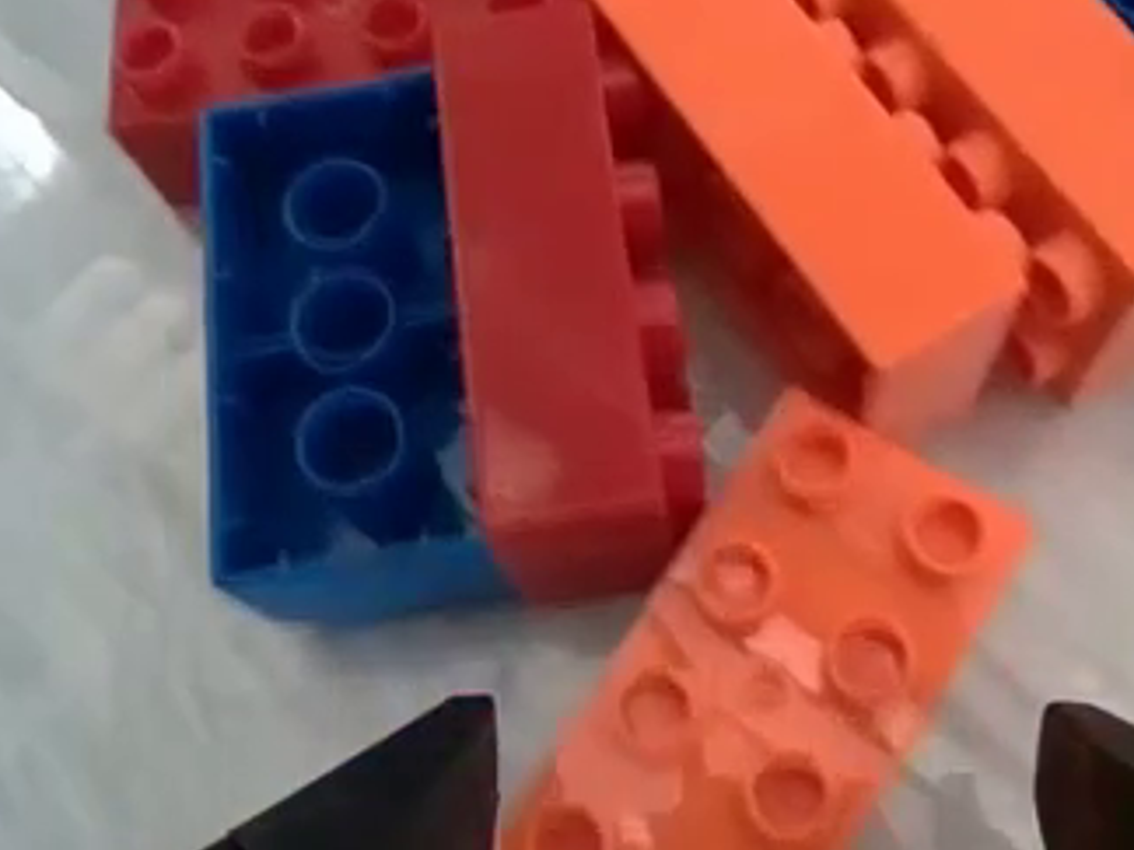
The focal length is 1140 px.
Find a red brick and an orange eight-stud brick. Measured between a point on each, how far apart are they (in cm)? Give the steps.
Red brick: pixel (547, 285), depth ~ 12.4 cm
Orange eight-stud brick: pixel (771, 704), depth ~ 11.9 cm
Offset across the image ~ 5.1 cm
Depth offset = 12.4 - 11.9 = 0.5 cm
Total distance = sqrt(offset across the image**2 + depth offset**2) = sqrt(5.1**2 + 0.5**2) = 5.1 cm
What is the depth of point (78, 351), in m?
0.17
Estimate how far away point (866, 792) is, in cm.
11.7
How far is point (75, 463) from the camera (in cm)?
16.0
